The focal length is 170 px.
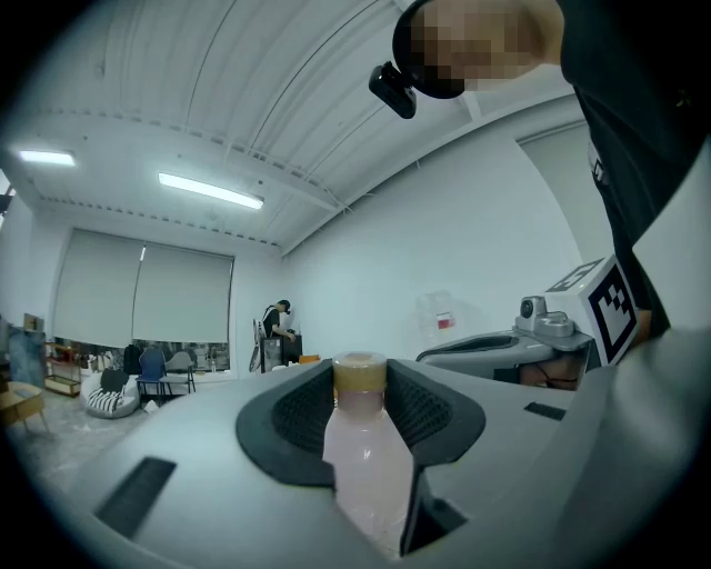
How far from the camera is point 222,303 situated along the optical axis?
288.1cm

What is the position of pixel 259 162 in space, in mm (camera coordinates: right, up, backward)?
(-1115, 1403, -1546)

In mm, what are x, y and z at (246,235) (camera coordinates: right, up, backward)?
(-2293, 1019, -3092)

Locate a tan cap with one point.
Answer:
(360,372)

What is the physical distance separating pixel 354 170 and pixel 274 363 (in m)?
3.197

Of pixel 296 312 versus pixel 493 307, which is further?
pixel 296 312

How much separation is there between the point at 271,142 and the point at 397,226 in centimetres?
169.1

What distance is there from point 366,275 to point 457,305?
3.648 ft

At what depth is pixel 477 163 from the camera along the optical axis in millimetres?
1234

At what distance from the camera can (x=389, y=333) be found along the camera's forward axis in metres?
1.760

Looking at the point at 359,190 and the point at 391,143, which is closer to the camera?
the point at 391,143

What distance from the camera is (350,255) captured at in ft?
7.645

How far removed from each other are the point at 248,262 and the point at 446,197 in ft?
12.148

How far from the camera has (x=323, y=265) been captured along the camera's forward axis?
2.751m

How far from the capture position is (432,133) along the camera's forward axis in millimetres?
1343

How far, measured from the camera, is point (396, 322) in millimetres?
1724

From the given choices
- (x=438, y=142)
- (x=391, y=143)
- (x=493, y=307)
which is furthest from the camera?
(x=391, y=143)

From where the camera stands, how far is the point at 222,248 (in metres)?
2.868
